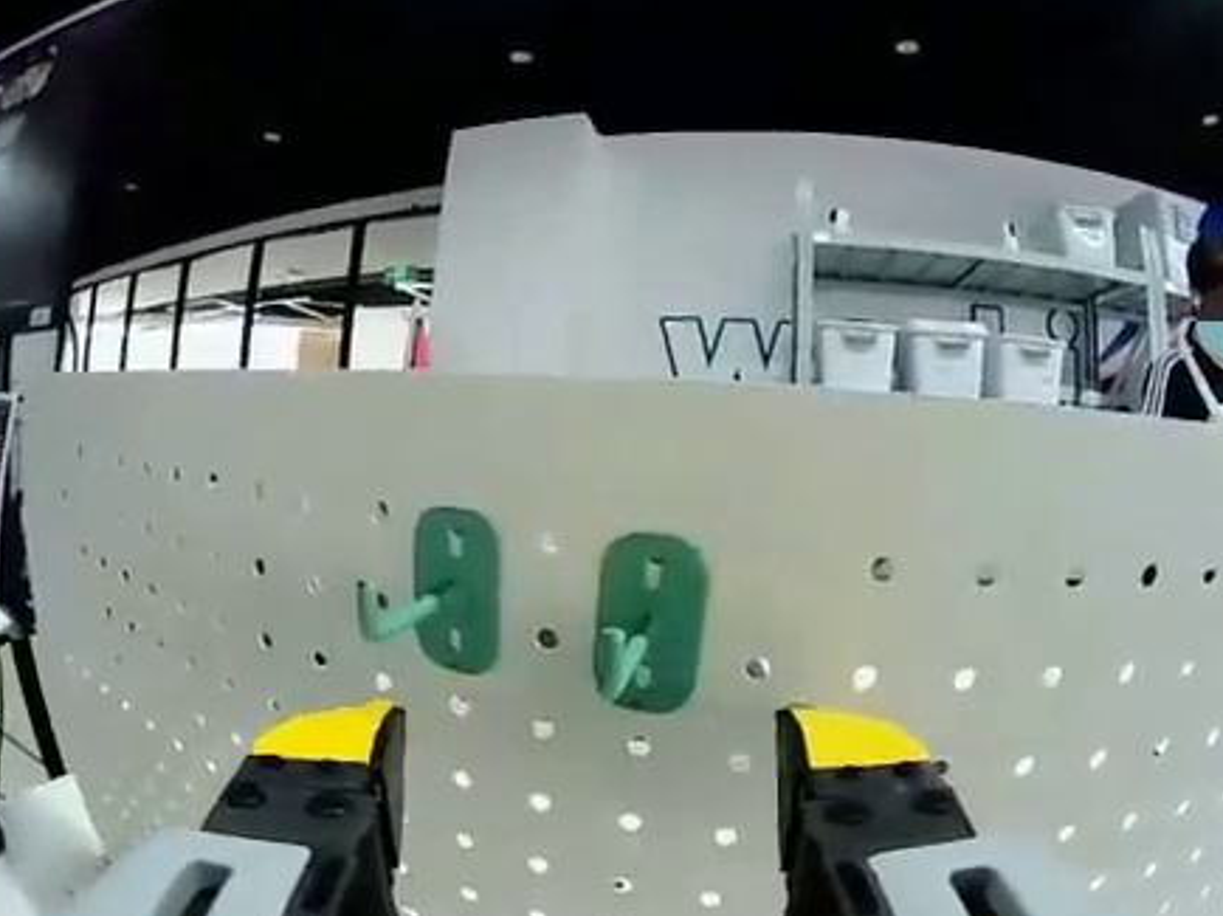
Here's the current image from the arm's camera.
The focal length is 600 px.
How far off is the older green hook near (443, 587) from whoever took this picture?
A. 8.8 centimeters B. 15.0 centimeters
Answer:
B
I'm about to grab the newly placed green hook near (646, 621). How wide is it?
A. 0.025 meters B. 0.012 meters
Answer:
A
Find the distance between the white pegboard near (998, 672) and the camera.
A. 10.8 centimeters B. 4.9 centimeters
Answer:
A
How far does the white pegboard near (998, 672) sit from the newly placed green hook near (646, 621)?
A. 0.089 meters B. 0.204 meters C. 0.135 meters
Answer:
A
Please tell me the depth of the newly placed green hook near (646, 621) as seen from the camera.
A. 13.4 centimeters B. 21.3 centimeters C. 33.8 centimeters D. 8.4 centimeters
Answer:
A
